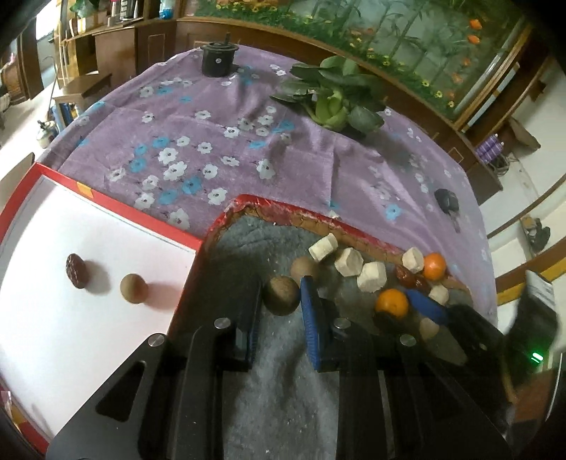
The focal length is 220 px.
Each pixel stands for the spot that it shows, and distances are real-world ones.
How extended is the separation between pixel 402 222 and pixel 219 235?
224mm

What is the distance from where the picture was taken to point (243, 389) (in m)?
0.13

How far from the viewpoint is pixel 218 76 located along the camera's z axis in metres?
0.32

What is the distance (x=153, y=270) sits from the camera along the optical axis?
0.15 meters

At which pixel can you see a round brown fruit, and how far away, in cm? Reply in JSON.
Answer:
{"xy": [281, 295], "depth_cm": 11.8}

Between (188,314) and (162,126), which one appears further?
(162,126)

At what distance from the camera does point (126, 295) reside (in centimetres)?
11.8

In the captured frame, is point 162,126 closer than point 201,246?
No

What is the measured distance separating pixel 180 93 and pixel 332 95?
235mm

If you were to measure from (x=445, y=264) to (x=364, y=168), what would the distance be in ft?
0.58

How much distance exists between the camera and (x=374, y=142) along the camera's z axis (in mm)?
349

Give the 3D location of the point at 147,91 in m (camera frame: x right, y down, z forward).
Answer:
(-0.216, -0.228, 0.252)

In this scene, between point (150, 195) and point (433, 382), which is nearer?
point (433, 382)

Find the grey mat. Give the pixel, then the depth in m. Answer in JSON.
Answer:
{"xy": [283, 381], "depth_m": 0.139}

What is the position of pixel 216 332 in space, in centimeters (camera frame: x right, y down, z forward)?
(-2.4, 3.8, 7.3)

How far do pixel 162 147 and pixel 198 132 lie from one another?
5.0 centimetres

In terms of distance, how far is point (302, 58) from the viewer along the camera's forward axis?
0.86m

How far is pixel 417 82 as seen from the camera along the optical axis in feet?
2.78

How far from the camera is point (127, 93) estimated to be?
234mm
